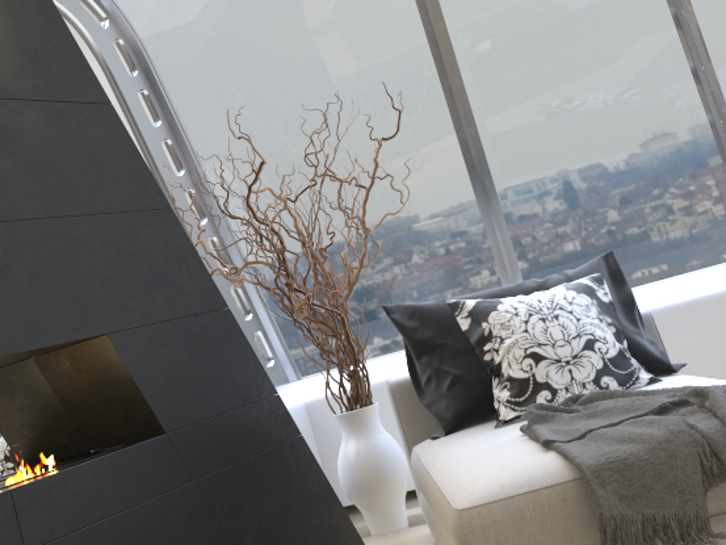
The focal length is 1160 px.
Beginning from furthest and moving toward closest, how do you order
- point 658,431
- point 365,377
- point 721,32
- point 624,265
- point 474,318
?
point 624,265, point 721,32, point 365,377, point 474,318, point 658,431

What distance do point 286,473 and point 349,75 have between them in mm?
2353

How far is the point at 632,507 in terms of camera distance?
3.11 metres

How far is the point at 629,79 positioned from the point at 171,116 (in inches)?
96.3

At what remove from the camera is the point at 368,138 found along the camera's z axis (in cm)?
631

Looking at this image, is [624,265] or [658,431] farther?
[624,265]

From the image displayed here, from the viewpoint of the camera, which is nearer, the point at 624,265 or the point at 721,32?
the point at 721,32

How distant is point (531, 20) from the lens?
240 inches

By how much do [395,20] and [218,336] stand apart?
229 cm

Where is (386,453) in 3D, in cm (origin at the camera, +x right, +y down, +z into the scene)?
(10, 82, 540)

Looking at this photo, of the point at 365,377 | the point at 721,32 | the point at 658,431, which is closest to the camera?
the point at 658,431

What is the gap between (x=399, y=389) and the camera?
5.02 meters

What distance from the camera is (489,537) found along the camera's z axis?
317 centimetres

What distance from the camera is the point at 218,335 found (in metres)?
4.66

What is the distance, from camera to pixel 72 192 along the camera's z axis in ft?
13.5

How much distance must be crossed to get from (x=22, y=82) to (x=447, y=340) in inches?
76.9

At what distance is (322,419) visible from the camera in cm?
619

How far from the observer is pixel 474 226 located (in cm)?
642

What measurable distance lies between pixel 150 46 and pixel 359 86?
1.16 metres

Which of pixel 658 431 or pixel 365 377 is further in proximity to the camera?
pixel 365 377

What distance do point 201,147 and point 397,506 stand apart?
88.7 inches

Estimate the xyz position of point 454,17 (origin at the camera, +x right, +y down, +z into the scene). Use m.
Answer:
(0.48, -1.34, 6.11)

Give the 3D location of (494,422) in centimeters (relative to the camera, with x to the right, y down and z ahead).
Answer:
(50, 57, 455)
